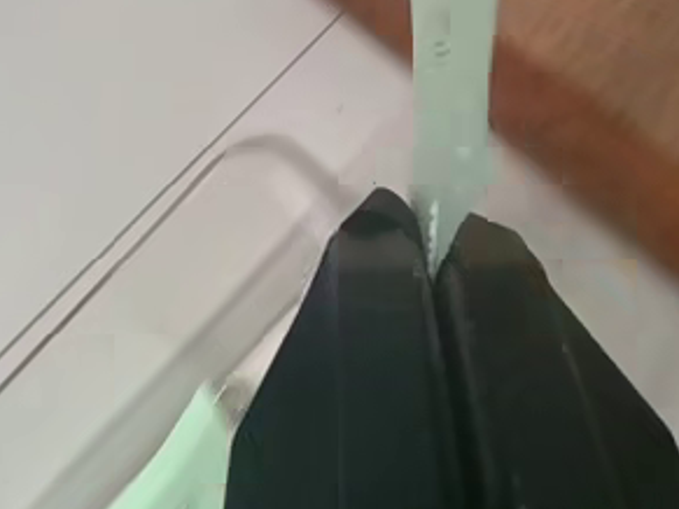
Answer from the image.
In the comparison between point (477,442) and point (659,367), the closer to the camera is point (477,442).
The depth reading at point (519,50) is 23.2 centimetres.
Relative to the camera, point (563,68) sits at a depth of 22.3 centimetres.
